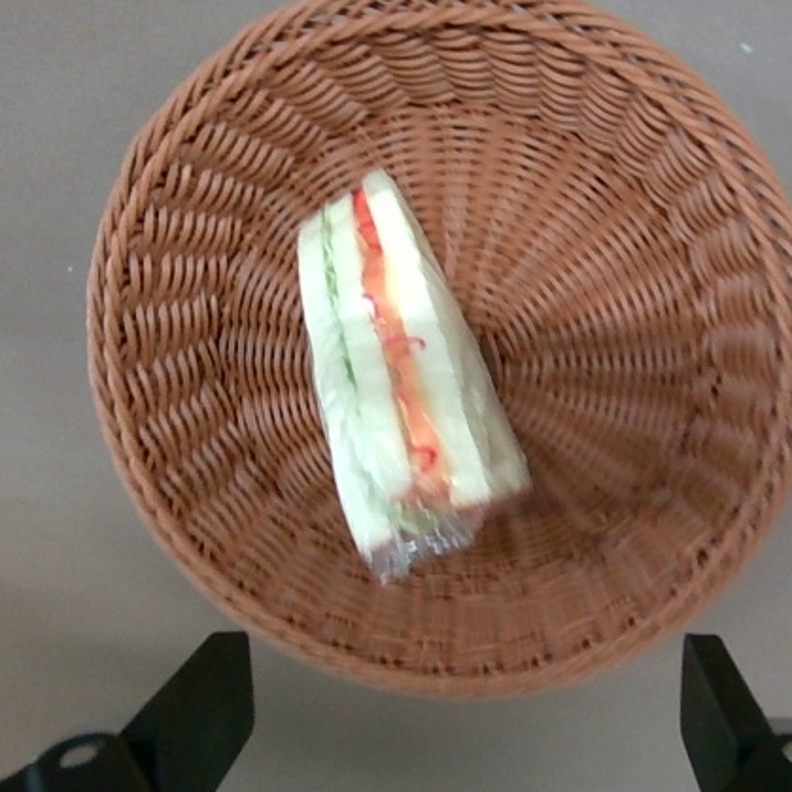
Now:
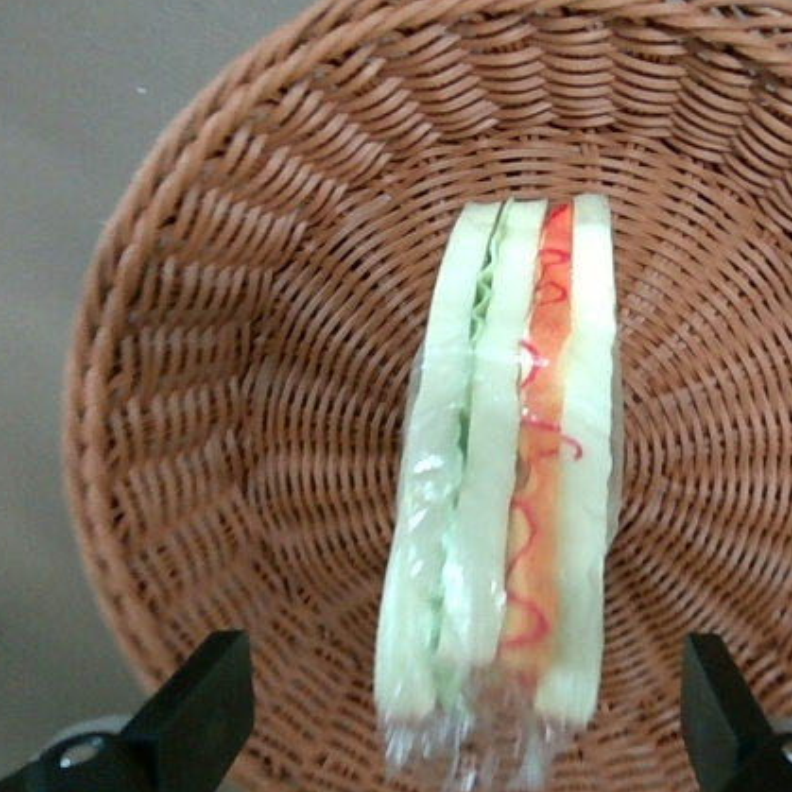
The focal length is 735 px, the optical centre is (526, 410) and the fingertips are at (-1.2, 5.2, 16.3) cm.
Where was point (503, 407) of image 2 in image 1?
[367, 341]
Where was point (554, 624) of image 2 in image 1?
[439, 450]
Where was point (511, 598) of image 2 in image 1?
[411, 450]
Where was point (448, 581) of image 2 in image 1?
[361, 455]
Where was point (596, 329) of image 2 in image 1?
[405, 261]
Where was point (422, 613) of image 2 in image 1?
[358, 482]
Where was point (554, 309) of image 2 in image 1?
[375, 262]
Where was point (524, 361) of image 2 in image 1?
[369, 306]
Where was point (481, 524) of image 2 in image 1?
[375, 416]
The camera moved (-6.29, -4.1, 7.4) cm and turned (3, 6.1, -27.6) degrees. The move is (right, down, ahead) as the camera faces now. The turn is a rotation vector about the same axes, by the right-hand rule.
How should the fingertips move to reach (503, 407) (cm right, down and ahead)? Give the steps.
Match in image 1: (367, 341)
Lens distortion: small
Without the rotation = (367, 341) rotated by (-3, -6.1, 27.6) degrees = (330, 291)
Shift in x = 330 - 503 = -173 px
Pixels from centre = 330 - 526 = -196 px
Depth = (focal length * move right - pixels from centre * move ahead) / shift = (735 * (-6.29) - (-196) * 7.4) / (-173) = (-4623.15 - (-1450.4)) / (-173) = -3172.75 / (-173) = 18.3 cm
Right of the camera = (x - centre x) * depth / focal length = (503 - 526) * 18.3 / 735 = -0.6 cm
Down from the camera = (y - centre y) * depth / focal length = (407 - 410) * 18.3 / 735 = -0.1 cm
From the fingertips = (right, down, depth) - fingertips = (-0.6, -0.1, 18.3) - (-1.2, 5.2, 16.3) = (0.6, -5.3, 2.0) cm
Between the fingers? no
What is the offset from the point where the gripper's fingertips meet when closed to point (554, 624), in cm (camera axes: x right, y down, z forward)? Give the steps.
Match in image 1: (439, 450)
Lens distortion: small
Without the rotation = (439, 450) rotated by (-3, -6.1, 27.6) degrees = (343, 424)
Shift in x = 343 - 554 = -211 px
Pixels from centre = 343 - 526 = -183 px
Depth = (focal length * move right - pixels from centre * move ahead) / shift = (735 * (-6.29) - (-183) * 7.4) / (-211) = (-4623.15 - (-1354.2)) / (-211) = -3268.95 / (-211) = 15.5 cm
Right of the camera = (x - centre x) * depth / focal length = (554 - 526) * 15.5 / 735 = 0.6 cm
Down from the camera = (y - centre y) * depth / focal length = (624 - 410) * 15.5 / 735 = 4.5 cm
From the fingertips = (right, down, depth) - fingertips = (0.6, 4.5, 15.5) - (-1.2, 5.2, 16.3) = (1.8, -0.7, -0.8) cm
Between the fingers? yes
